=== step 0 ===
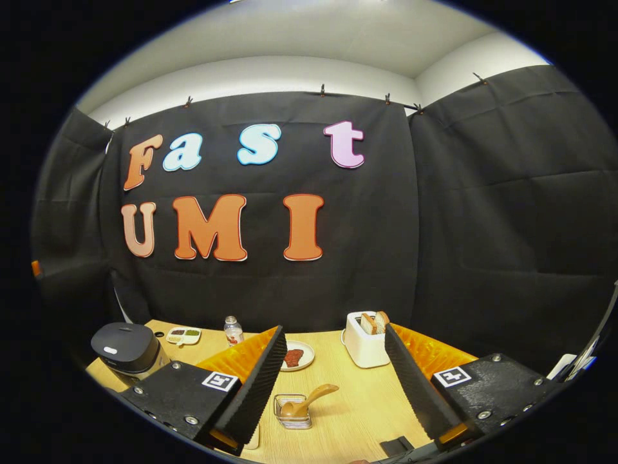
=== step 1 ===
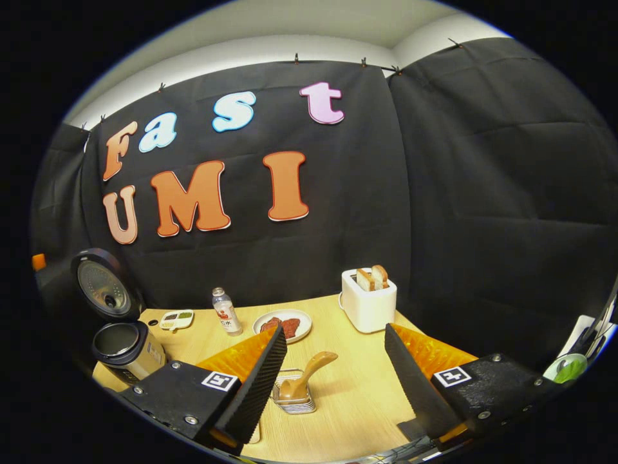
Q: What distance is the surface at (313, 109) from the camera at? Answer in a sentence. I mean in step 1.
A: The camera is 746 mm from the surface at (313, 109).
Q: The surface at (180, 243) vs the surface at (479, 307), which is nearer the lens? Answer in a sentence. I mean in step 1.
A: The surface at (479, 307) sits closer.
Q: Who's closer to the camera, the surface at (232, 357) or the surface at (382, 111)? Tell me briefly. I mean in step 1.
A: Looks like the surface at (232, 357).
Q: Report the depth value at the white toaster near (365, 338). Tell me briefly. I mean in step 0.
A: Roughly 500 mm from the viewpoint.
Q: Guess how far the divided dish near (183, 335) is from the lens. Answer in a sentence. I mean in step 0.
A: The camera is 687 mm from the divided dish near (183, 335).
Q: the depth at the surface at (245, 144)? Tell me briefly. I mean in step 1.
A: 739 mm or so.
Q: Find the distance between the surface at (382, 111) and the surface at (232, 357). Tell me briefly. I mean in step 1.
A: Estimated: 1078 mm.
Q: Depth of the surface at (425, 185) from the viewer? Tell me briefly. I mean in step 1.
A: About 759 mm from the camera.
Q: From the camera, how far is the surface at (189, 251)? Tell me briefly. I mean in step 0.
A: Close to 817 mm.
